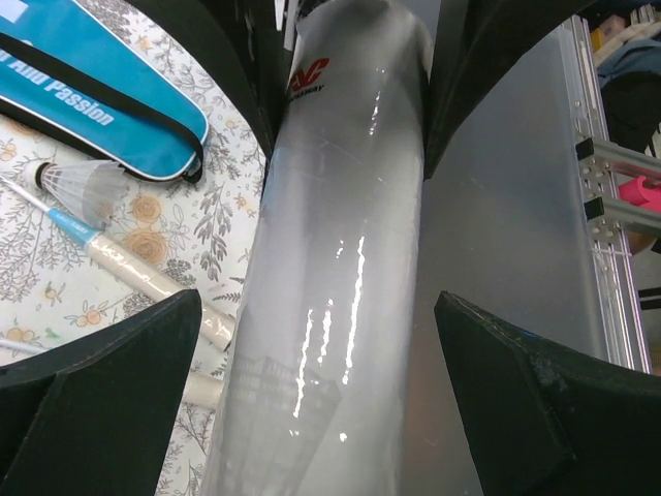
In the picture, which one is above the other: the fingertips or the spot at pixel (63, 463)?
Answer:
the fingertips
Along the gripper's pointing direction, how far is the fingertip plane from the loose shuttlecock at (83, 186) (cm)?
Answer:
17.9
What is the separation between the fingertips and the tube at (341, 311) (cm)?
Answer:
3.0
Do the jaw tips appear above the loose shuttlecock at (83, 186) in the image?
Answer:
no
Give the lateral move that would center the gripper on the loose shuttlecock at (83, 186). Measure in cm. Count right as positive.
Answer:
-20.4
